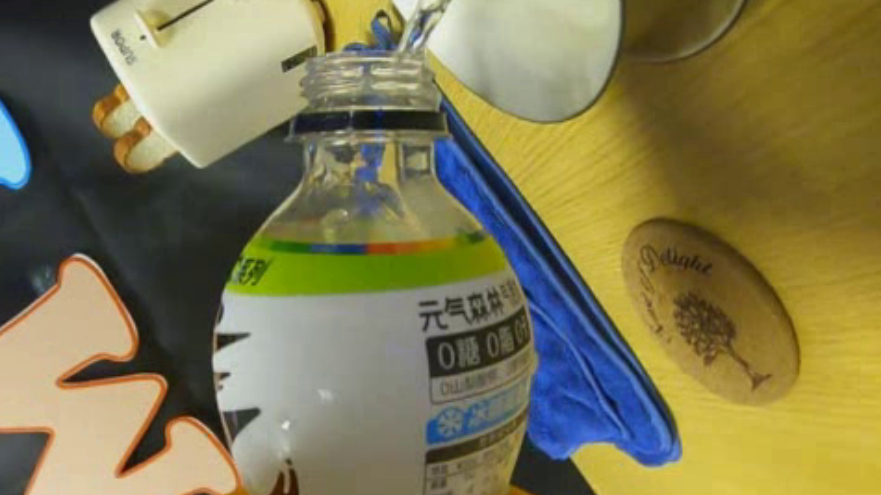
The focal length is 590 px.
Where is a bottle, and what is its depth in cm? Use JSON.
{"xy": [373, 336], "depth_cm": 8.5}
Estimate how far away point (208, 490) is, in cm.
58.4
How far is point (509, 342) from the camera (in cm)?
9.3
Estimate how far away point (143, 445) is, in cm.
59.1
